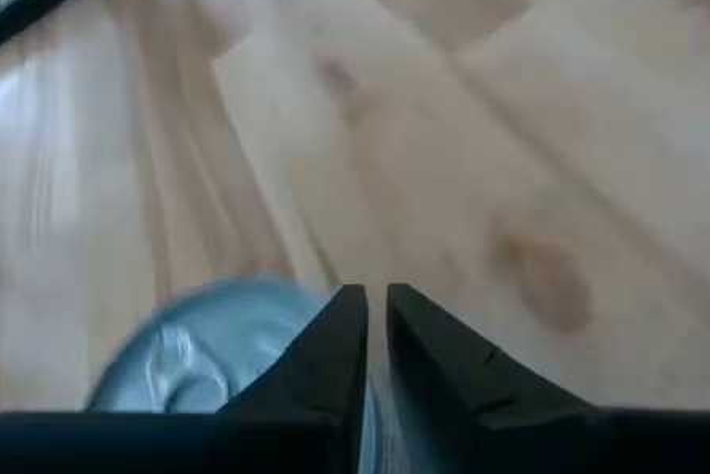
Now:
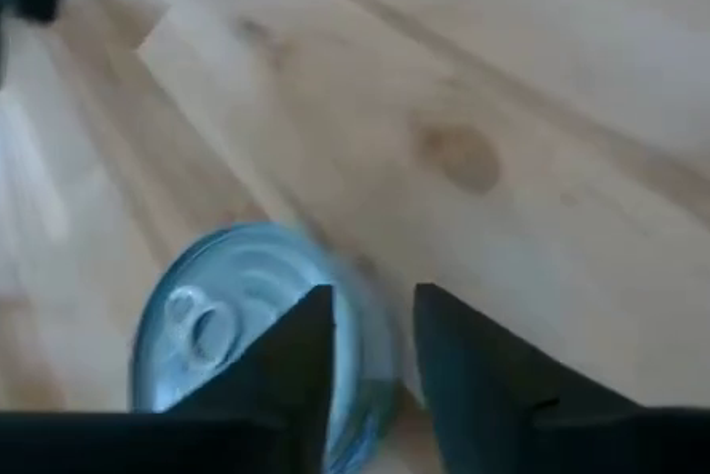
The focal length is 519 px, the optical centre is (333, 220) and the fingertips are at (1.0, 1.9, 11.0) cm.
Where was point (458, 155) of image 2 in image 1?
[541, 279]
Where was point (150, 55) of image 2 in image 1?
[223, 70]
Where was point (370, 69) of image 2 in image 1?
[457, 154]
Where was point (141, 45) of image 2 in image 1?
[217, 58]
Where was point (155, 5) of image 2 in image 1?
[243, 24]
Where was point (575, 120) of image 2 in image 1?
[695, 279]
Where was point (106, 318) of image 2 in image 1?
[80, 325]
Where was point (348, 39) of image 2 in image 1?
[440, 115]
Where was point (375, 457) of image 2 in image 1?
out of view
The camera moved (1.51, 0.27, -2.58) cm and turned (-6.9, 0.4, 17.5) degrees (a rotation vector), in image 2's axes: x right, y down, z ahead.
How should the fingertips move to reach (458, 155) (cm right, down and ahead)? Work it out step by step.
In image 1: (541, 279)
Lens distortion: small
With the camera's turn undone = (541, 279) rotated by (6.9, -0.4, -17.5) degrees = (536, 153)
Shift in x = 536 − 458 = 78 px
Pixels from centre = 536 − 333 = 203 px
Depth = (focal length × move right − pixels from centre × move ahead) ÷ shift = (519 × 1.51 − 203 × (-2.58)) ÷ 78 = (783.69 − (-523.74)) ÷ 78 = 1307.43 ÷ 78 = 16.8 cm
Right of the camera = (x − centre x) × depth ÷ focal length = (458 − 333) × 16.8 ÷ 519 = 4.0 cm
Down from the camera = (y − centre y) × depth ÷ focal length = (155 − 220) × 16.8 ÷ 519 = -2.1 cm
Offset = (right, down, depth) − fingertips = (4.0, -2.1, 16.8) − (1.0, 1.9, 11.0) = (3.0, -4.0, 5.8) cm
Between the fingers? no
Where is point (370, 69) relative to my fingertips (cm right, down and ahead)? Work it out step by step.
In image 1: (457, 154)
Lens distortion: small
With the camera's turn undone = (457, 154) rotated by (6.9, -0.4, -17.5) degrees = (421, 55)
Shift in x = 421 − 370 = 51 px
Pixels from centre = 421 − 333 = 88 px
Depth = (focal length × move right − pixels from centre × move ahead) ÷ shift = (519 × 1.51 − 88 × (-2.58)) ÷ 51 = (783.69 − (-227.04)) ÷ 51 = 1010.73 ÷ 51 = 19.8 cm
Right of the camera = (x − centre x) × depth ÷ focal length = (370 − 333) × 19.8 ÷ 519 = 1.4 cm
Down from the camera = (y − centre y) × depth ÷ focal length = (69 − 220) × 19.8 ÷ 519 = -5.8 cm
Offset = (right, down, depth) − fingertips = (1.4, -5.8, 19.8) − (1.0, 1.9, 11.0) = (0.4, -7.7, 8.8) cm
Between the fingers? no
